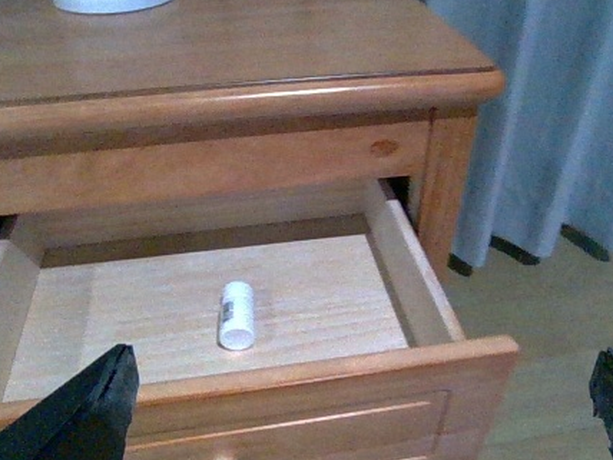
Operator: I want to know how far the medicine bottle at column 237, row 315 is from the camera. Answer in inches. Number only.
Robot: 18.1
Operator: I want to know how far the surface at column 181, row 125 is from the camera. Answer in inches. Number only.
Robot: 16.5
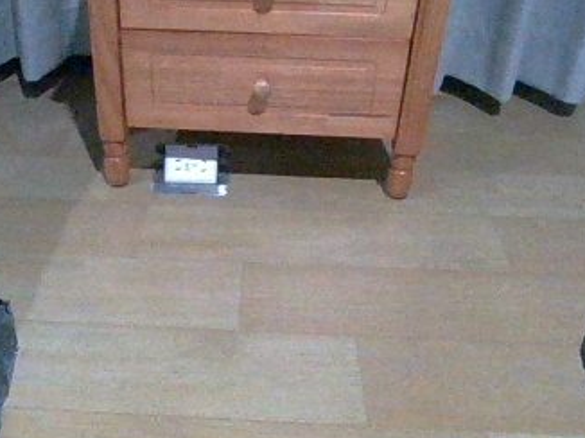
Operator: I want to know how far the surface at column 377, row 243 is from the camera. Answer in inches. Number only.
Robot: 38.9
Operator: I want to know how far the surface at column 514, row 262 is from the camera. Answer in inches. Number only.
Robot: 38.5
